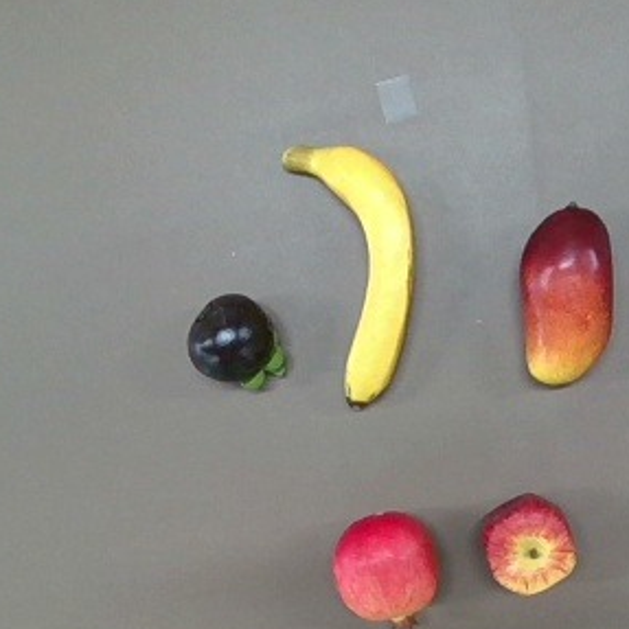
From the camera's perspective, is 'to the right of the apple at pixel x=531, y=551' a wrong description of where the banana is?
yes
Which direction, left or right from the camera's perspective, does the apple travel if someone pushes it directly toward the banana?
left
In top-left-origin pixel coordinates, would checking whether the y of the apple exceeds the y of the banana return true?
yes
